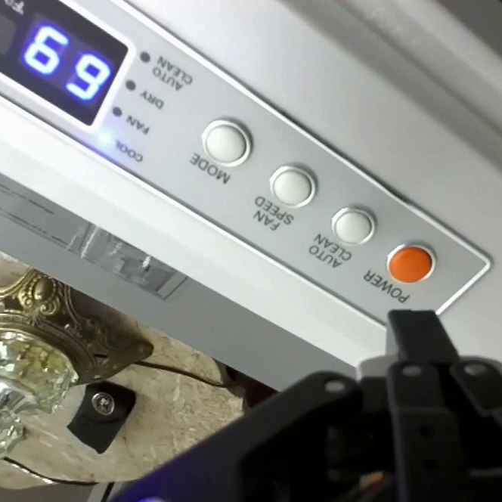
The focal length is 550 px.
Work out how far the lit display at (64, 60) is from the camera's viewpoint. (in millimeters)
About 171 mm.

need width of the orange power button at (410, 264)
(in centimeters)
About 1.8 cm.

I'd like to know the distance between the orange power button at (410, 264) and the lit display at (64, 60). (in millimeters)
About 134 mm.

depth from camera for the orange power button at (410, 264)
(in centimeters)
About 20.7 cm.

